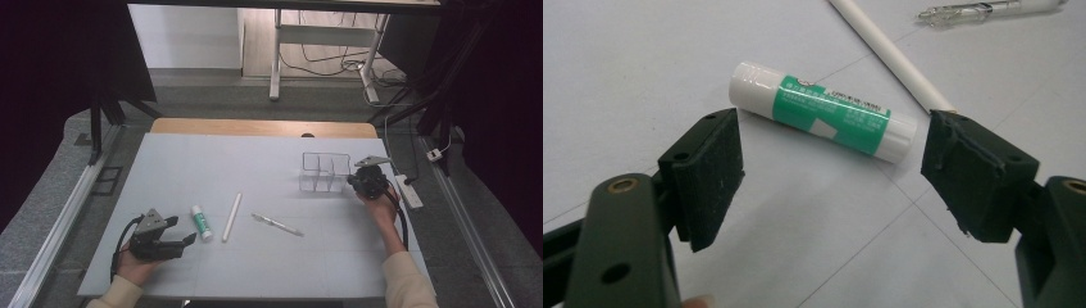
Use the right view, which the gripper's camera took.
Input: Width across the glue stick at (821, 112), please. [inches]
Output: 0.9 inches
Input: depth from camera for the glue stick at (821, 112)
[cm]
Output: 13.7 centimeters
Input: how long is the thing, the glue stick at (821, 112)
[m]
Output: 0.095 meters
